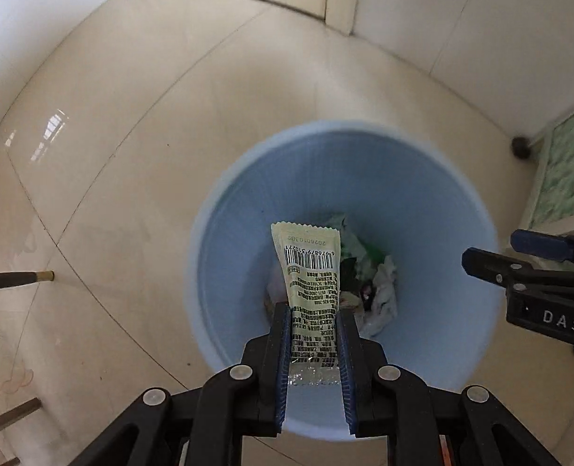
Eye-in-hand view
Estimate depth: the point at x=112, y=118. Roughly is fine. Spell it out. fifty-five centimetres
Depth check: is the point at x=64, y=260 in front of the point at x=500, y=376 from the camera's point of view? (Y/N) N
What depth does the camera see the point at x=189, y=233 at? Roughly is fine. Spell it out. forty-nine centimetres
Determine whether the point at x=367, y=394 is positioned farther from the camera than the point at x=491, y=227. (Y/N) N
What's the z-distance of the point at x=346, y=339 from the camera? Roughly is fine. Spell it out. ten centimetres
